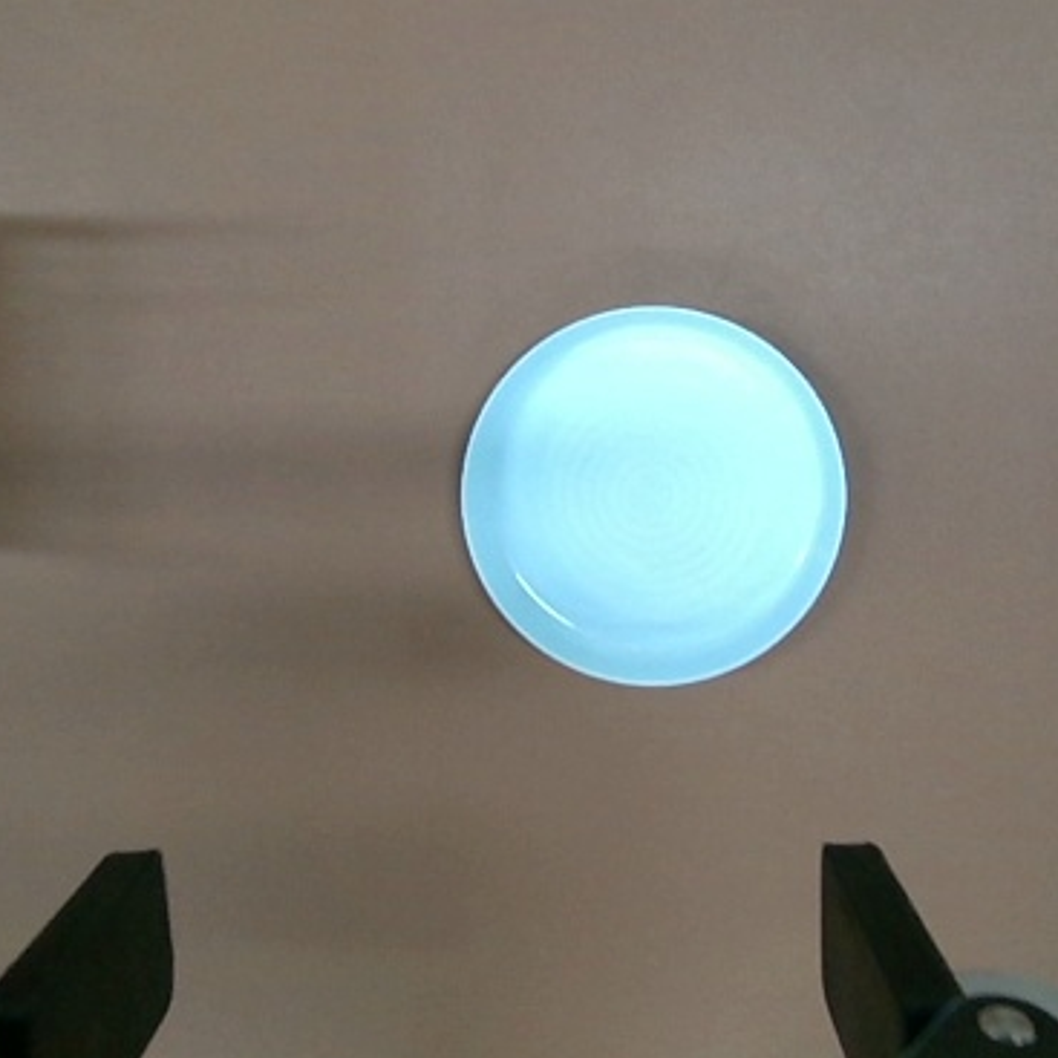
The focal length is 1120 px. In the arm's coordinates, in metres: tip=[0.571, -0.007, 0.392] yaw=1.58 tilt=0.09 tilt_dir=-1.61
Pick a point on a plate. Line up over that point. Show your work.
Plate: pixel (655, 459)
Spot straight below the gripper: (613, 495)
Offset right in the image ≈ 0.021 m
Offset up in the image ≈ 0.018 m
Image right, in the arm's axes = (cos(yaw), sin(yaw)) = (cos(1.58), sin(1.58)) = (-0.009, 1.000)
Image up, in the arm's axes = (-sin(yaw), cos(yaw)) = (-1.000, -0.009)
Move = offset right × image right + offset up × image up = 0.021 × (-0.009, 1.000) + 0.018 × (-1.000, -0.009) = (-0.018, 0.021) m
Goal = tip + move = (0.571, -0.007) + (-0.018, 0.021) = (0.553, 0.014) m
Distance to move = √((-0.018)² + 0.021²) = 0.028 m
Lined up before the move (within 0.02 m)? 0.028 ≥ 0.02, so no
